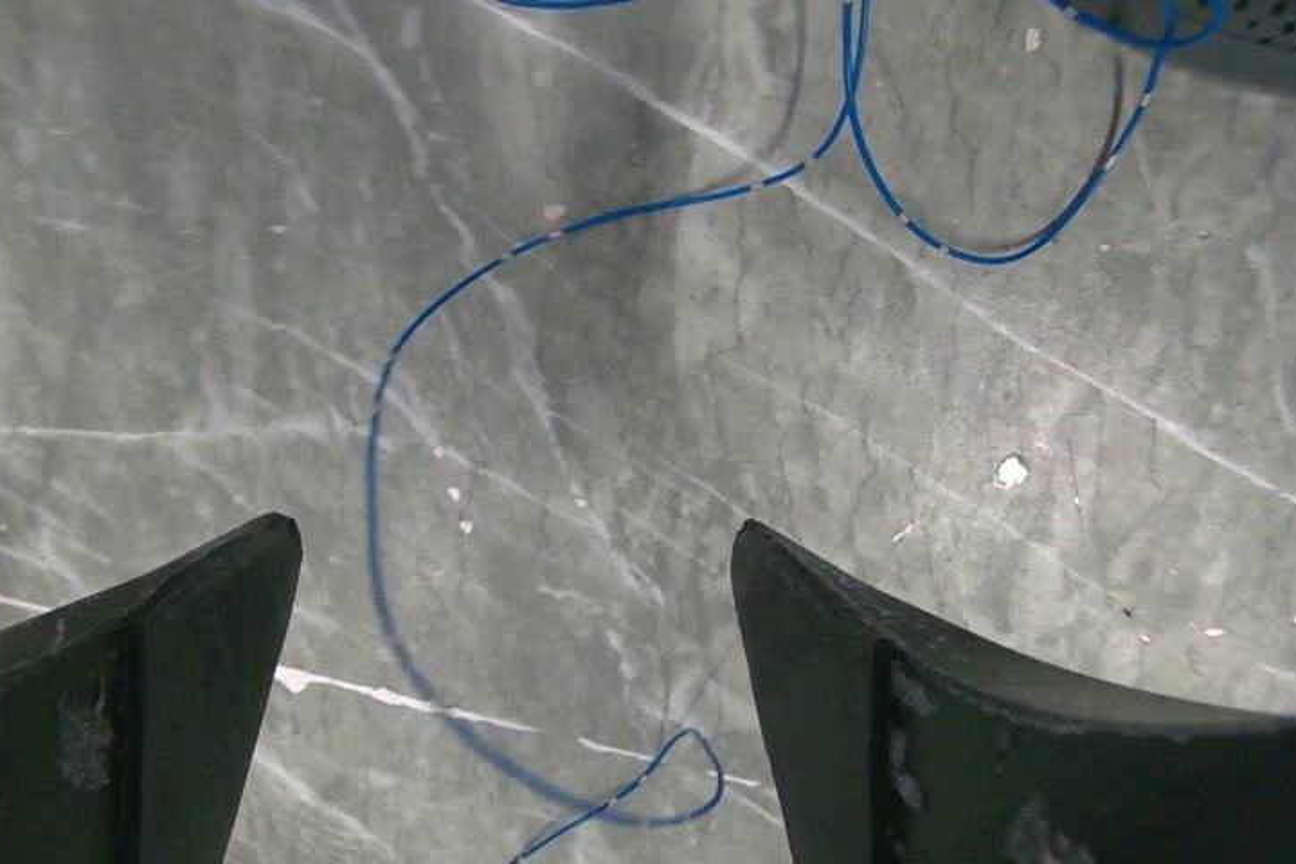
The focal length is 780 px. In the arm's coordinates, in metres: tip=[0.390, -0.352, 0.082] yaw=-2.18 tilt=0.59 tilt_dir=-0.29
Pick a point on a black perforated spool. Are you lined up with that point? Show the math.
Black perforated spool: at (1253, 54)
Spot straight below the gripper: (574, 423)
Error right in the picture: about 0.135 m
Error up in the picture: about 0.088 m
Picture right, in the arm's axes = (cos(yaw), sin(yaw)) = (cos(-2.18), sin(-2.18)) = (-0.572, -0.820)
Picture up, in the arm's axes = (-sin(yaw), cos(yaw)) = (0.820, -0.572)
Move = error right * picture right + error up * picture up = 0.135 * (-0.572, -0.820) + 0.088 * (0.820, -0.572) = (-0.005, -0.161) m
Target = tip + move = (0.390, -0.352) + (-0.005, -0.161) = (0.385, -0.513) m
Distance to move = sqrt((-0.005)^2 + (-0.161)^2) = 0.161 m
Lined up (within 0.02 m)? 0.161 >= 0.02, so no
